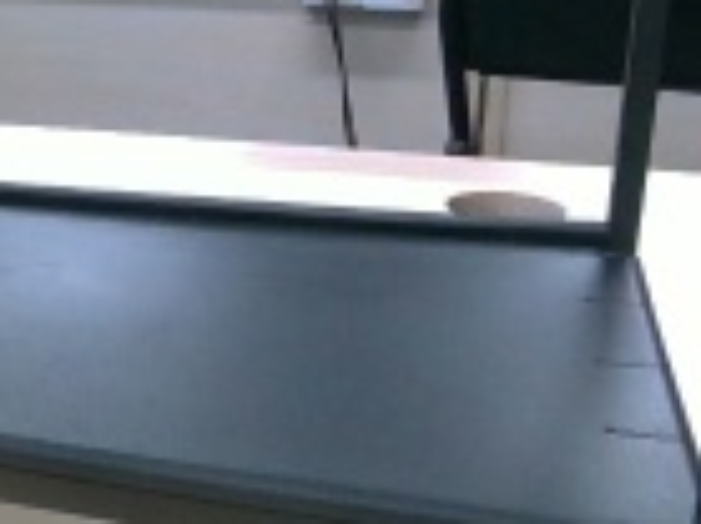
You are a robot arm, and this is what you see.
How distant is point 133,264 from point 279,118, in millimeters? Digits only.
1298
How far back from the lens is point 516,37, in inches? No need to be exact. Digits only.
41
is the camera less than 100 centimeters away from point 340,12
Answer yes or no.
no
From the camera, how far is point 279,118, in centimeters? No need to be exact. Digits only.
168
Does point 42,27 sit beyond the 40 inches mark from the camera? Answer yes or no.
yes
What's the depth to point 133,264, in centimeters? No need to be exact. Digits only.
40
